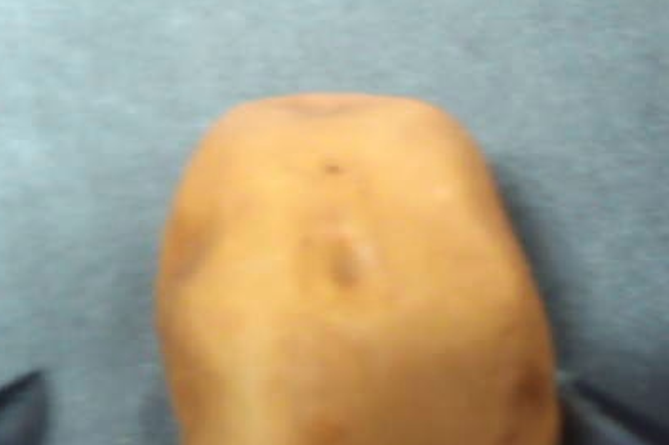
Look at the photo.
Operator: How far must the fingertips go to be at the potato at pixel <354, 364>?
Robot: 1.4 inches.
